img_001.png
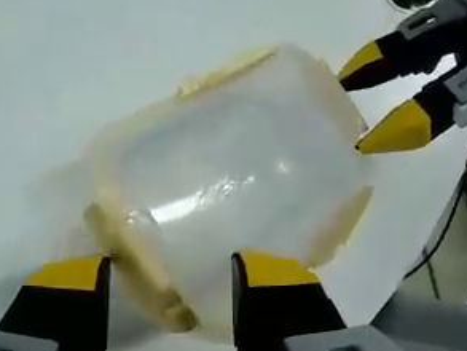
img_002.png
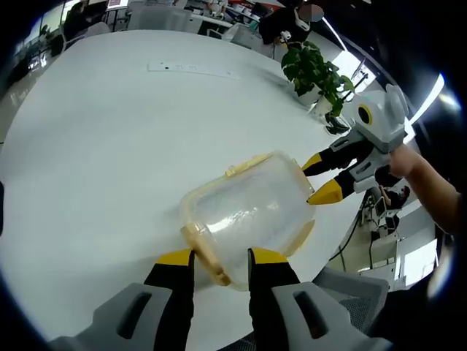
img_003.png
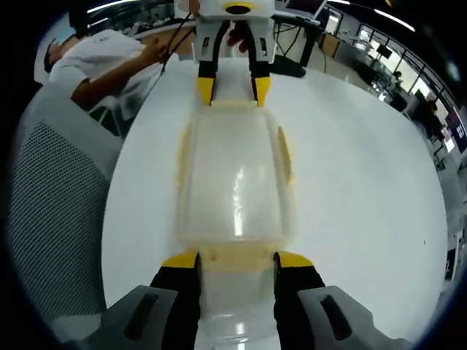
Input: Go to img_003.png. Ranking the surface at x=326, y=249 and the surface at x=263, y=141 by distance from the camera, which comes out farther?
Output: The surface at x=263, y=141
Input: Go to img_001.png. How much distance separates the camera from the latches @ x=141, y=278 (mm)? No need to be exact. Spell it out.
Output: One hundred fifteen millimetres
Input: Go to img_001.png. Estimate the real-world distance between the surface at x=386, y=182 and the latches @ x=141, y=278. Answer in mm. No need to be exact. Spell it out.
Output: Three hundred sixteen millimetres
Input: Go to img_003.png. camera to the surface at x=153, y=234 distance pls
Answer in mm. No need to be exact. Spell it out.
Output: One hundred thirty-one millimetres
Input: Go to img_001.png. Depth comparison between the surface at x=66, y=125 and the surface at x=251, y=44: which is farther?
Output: The surface at x=251, y=44
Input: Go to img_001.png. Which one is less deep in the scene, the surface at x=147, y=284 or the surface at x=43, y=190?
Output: The surface at x=147, y=284
